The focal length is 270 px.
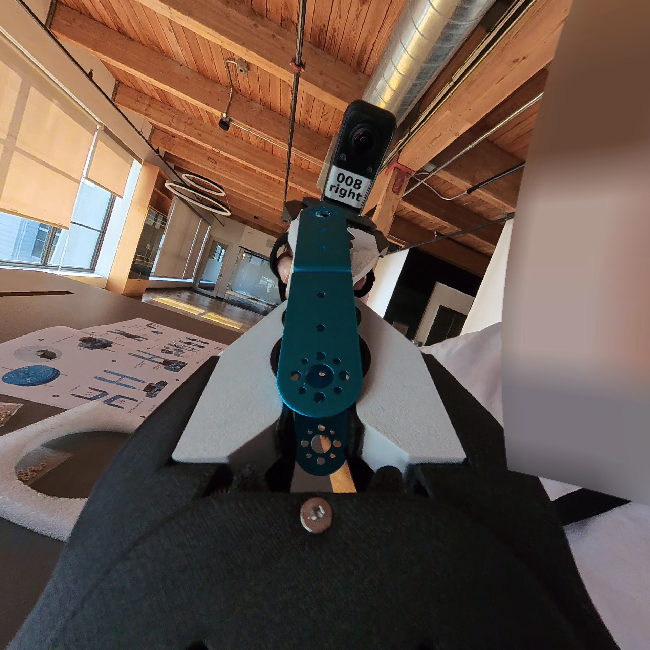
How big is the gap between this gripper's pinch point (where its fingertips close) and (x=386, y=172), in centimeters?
324.9

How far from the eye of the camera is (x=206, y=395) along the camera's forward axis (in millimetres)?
79

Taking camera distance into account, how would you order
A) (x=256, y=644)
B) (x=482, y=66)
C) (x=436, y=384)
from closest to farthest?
(x=256, y=644) → (x=436, y=384) → (x=482, y=66)

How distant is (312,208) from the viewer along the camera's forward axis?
152mm

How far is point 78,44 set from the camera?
3.084 m

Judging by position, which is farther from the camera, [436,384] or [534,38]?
[534,38]

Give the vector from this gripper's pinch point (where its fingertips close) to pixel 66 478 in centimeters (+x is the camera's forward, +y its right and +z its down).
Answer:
(4.7, -18.9, 12.7)

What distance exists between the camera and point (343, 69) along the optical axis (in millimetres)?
2447

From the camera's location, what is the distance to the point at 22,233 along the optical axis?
12.702 ft

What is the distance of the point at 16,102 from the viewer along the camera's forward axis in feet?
9.965

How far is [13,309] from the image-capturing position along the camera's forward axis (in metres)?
0.447

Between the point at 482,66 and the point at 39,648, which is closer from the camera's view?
the point at 39,648

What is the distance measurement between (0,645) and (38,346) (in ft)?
1.124

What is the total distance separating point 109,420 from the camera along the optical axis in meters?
0.260

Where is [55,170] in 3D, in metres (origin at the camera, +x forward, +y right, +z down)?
(3.757, -3.715, -2.134)

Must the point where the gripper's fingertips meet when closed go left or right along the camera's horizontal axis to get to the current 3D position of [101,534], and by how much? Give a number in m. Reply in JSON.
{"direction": "left", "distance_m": 0.041}

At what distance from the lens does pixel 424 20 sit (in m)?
1.284

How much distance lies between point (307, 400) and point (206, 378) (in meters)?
0.034

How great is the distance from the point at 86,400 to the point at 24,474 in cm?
11.4

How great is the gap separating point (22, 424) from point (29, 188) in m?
5.159

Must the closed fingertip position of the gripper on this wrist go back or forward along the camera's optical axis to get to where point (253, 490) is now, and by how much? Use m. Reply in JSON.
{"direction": "back", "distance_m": 0.096}

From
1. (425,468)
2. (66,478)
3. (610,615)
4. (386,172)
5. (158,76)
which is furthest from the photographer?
(158,76)

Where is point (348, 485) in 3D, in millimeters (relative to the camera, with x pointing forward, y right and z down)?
(308, 26, 182)

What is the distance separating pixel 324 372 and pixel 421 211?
449.9 cm

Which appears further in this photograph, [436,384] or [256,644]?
[436,384]

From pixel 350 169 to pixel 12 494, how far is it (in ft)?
1.087

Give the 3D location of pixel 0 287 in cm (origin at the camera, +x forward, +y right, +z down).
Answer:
(52.3, -62.2, -7.2)
